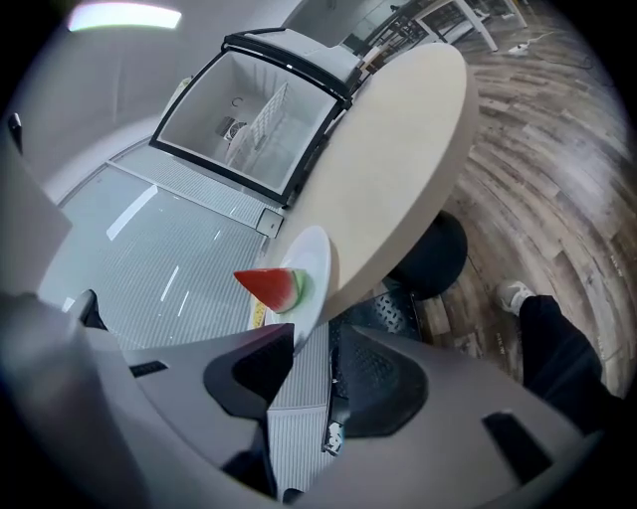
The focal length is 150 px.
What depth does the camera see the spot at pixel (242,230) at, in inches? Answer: 39.8 inches
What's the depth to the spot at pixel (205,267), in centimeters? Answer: 74.9 centimeters
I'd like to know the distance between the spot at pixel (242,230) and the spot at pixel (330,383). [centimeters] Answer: 114.9 centimeters
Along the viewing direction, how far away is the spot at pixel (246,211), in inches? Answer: 43.1 inches
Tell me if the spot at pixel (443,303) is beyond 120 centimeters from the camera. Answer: no
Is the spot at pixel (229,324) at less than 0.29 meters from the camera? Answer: no
